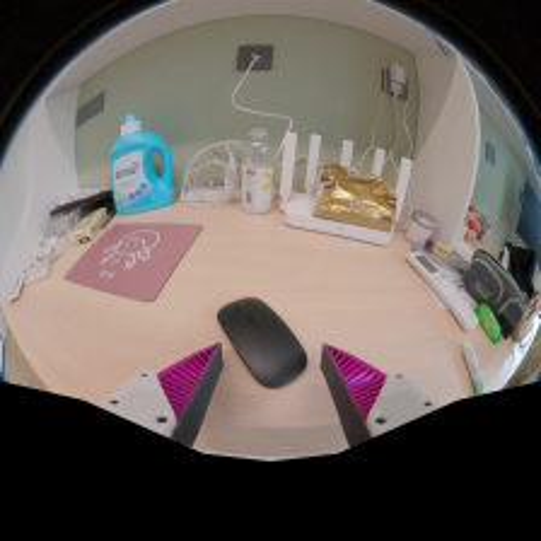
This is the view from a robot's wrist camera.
**If the mouse and the blue detergent bottle near [136, 182] were packed in a box in reverse order from how the photo shows them, which side would the blue detergent bottle near [136, 182] be on, right or left?**
right

**Would a block dropped immediately to the image-right of the mouse crowd the space between the mouse and the blue detergent bottle near [136, 182]?**
no

**If I tell someone to run a cable straight from the camera to one object, which needs less cable, the blue detergent bottle near [136, 182] or the mouse?**
the mouse

**Which would a lidar pulse from the camera bounce back from sooner: the blue detergent bottle near [136, 182] or the mouse?**
the mouse

